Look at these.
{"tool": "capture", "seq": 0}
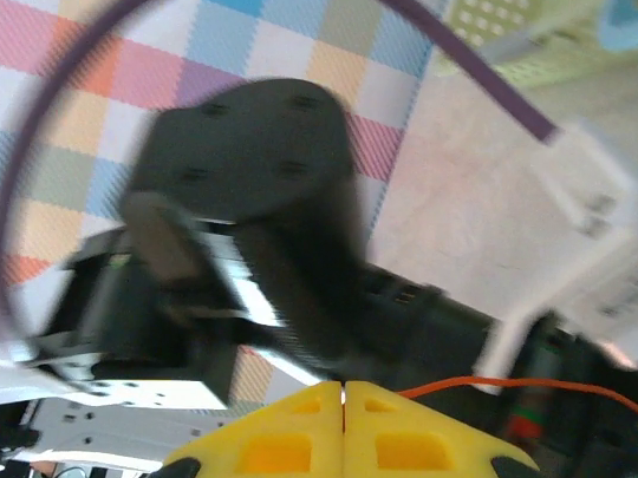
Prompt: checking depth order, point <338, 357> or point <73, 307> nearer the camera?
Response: Point <338, 357>

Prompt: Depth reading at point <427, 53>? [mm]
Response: About 708 millimeters

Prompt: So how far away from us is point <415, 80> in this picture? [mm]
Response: About 734 millimeters

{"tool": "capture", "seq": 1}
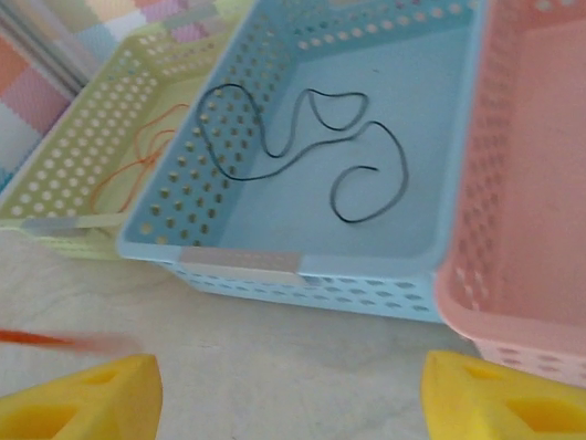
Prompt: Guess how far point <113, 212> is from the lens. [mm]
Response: About 458 millimeters

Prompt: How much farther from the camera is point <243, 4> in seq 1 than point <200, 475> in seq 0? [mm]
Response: 382 millimeters

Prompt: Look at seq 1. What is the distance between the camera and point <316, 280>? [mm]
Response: About 208 millimeters

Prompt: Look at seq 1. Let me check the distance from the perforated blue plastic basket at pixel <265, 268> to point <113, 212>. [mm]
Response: About 307 millimeters

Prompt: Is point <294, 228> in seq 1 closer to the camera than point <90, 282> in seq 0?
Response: No

